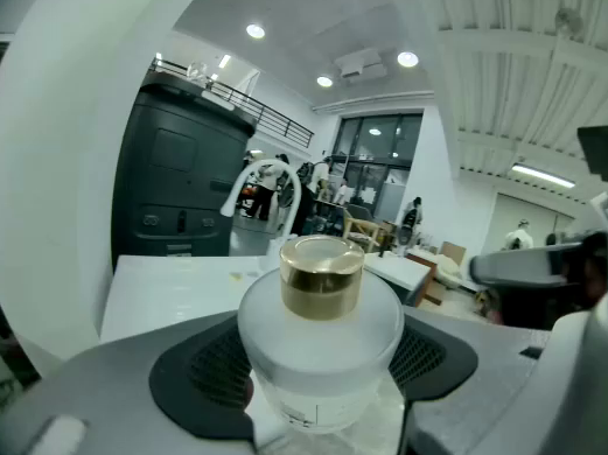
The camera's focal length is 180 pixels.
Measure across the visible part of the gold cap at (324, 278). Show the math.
Real size ≈ 3.4 cm
Edge pixels: (280, 278), (361, 278)
Size in pixels = 361 − 280 = 81 px
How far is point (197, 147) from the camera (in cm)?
51.8
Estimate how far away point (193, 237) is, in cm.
59.2
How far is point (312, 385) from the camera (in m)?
0.06
